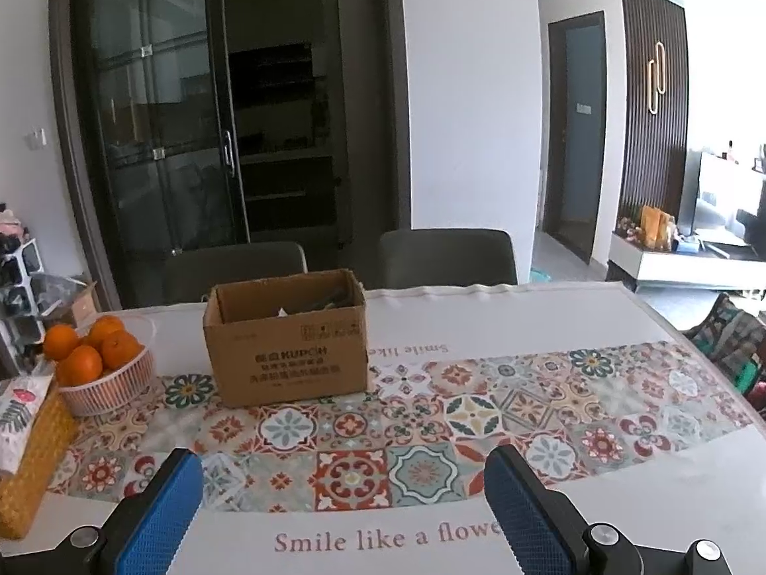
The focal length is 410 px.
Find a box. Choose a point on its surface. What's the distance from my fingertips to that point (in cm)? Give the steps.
Where the fingertips would meet: at (345, 453), depth ≈ 12.9 cm
Box: at (267, 358), depth ≈ 58.2 cm
Ahead = object depth − fingertip depth = 58.2 − 12.9 = 45.3 cm
Right of the fingertips ≈ -10.8 cm
Down from the fingertips ≈ -1.1 cm
Distance = √(ahead² + right² + down²) = √(45.3² + (-10.8)² + (-1.1)²) = 46.6 cm
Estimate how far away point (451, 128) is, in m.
1.471
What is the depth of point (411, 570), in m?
0.384
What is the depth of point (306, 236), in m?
3.434
